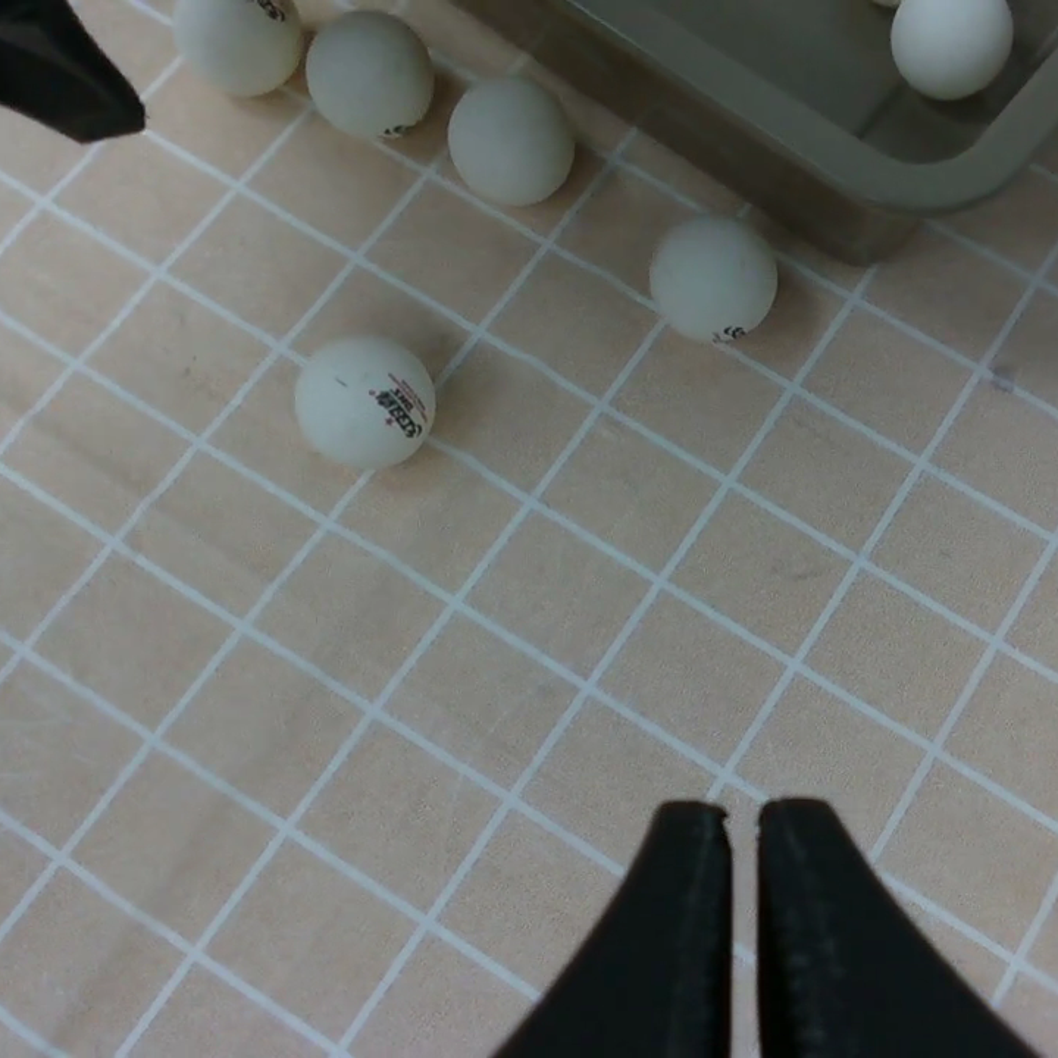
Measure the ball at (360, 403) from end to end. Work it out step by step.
Physical size ≈ 3.9 cm
Opposite edges: (296, 403), (434, 403)
Size in pixels = 434 − 296 = 138 px
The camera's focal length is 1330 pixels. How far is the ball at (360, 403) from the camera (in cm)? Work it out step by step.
Depth = focal length × physical size ÷ size in pixels = 1330 × 3.9 ÷ 138 = 37.6 cm
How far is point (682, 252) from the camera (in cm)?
40.9
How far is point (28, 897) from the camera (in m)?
0.366
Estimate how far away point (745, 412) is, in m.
0.425
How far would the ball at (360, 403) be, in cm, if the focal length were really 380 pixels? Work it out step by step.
Depth = focal length × physical size ÷ size in pixels = 380 × 3.9 ÷ 138 = 10.7 cm
